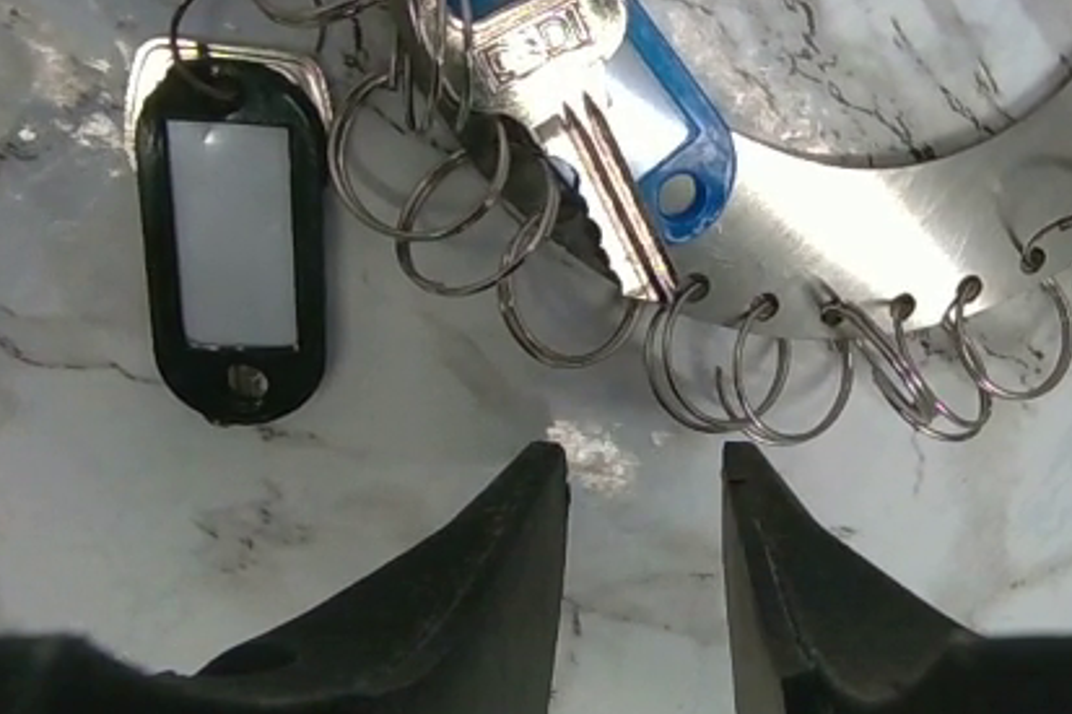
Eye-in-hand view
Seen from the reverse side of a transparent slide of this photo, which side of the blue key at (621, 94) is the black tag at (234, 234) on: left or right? right
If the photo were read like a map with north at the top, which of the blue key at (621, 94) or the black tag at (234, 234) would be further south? the black tag
